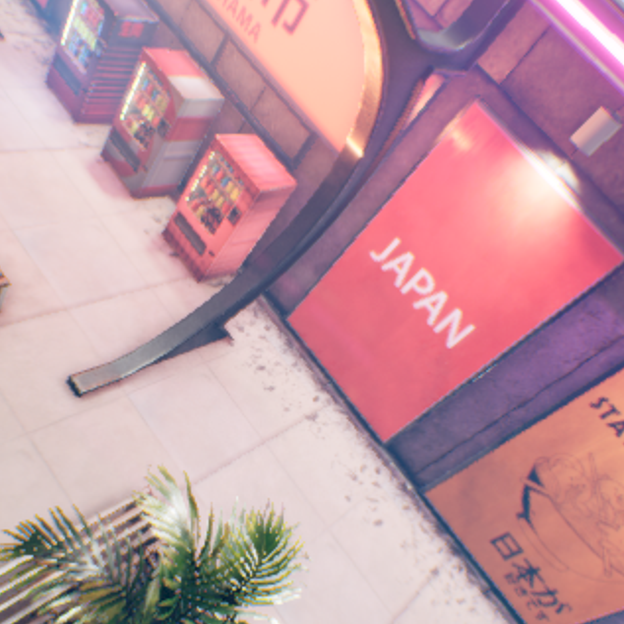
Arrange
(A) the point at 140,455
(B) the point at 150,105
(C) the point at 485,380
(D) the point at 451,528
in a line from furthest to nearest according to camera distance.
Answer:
(B) the point at 150,105 > (D) the point at 451,528 > (C) the point at 485,380 > (A) the point at 140,455

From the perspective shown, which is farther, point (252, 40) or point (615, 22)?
point (252, 40)

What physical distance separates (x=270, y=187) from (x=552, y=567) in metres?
6.73

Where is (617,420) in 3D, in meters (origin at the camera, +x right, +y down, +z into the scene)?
(3.67, 1.38, 8.04)

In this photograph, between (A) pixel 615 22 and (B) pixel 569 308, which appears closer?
(A) pixel 615 22

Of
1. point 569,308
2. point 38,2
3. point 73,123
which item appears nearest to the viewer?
point 569,308

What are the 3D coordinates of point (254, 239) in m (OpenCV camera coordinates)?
(-0.99, -1.14, 10.49)

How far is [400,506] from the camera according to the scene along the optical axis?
9764mm

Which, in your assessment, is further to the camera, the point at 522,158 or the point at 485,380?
the point at 485,380

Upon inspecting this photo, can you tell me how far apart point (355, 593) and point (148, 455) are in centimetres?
334

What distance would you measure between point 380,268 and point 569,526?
172 inches

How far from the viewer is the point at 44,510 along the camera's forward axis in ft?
21.3

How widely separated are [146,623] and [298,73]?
7506 millimetres

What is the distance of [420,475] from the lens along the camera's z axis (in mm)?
9977

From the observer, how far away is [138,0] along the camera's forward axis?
35.7 feet

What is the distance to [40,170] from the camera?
9973 millimetres

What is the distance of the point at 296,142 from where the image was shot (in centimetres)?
1001

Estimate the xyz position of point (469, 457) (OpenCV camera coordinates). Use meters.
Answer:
(2.26, 2.18, 9.32)

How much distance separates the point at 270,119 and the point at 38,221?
12.7 ft

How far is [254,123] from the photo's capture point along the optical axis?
403 inches

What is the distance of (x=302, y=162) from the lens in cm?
1002

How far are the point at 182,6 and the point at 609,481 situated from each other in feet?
31.2

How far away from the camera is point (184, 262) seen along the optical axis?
34.6ft
